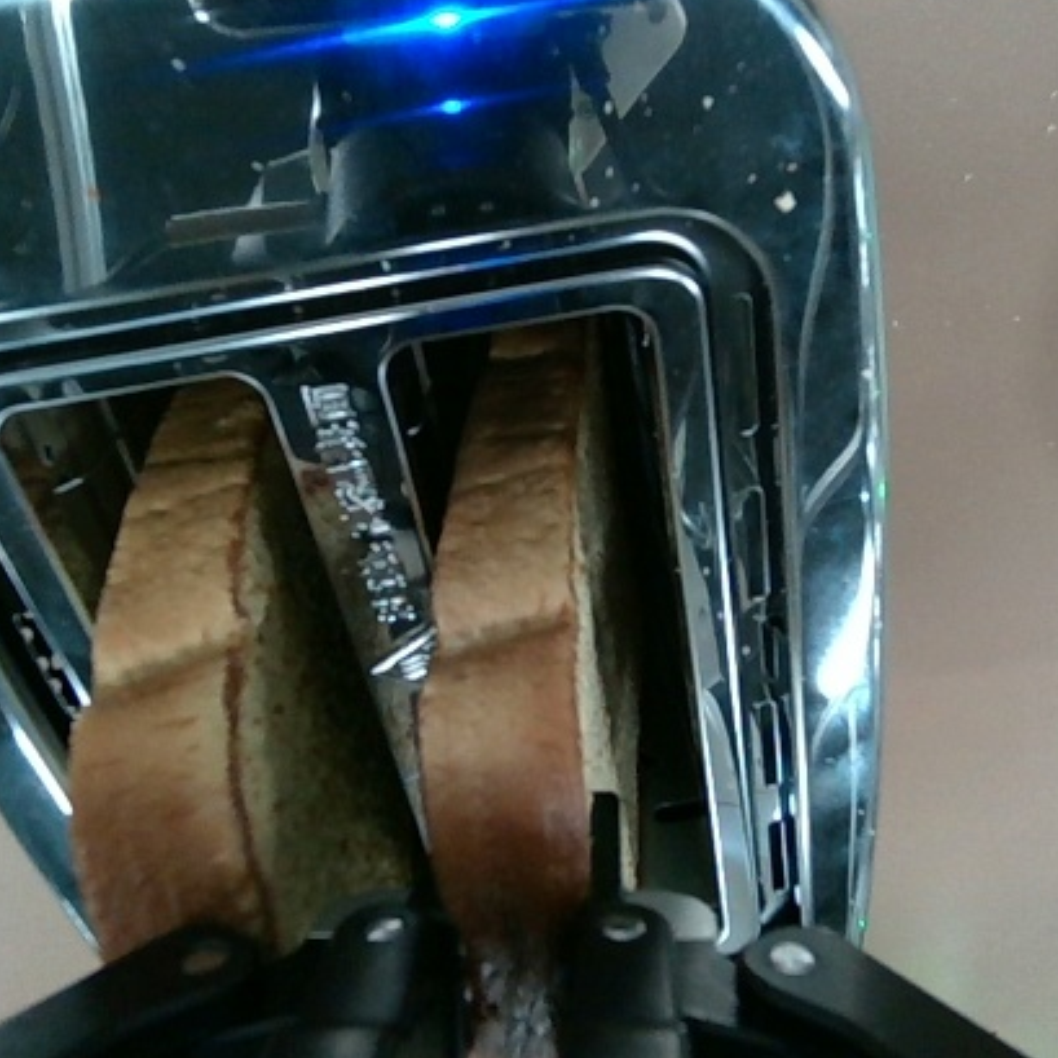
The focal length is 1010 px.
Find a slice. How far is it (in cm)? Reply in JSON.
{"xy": [236, 787], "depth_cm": 12.1}
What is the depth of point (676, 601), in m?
0.177
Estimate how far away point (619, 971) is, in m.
0.107
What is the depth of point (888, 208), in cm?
31.7
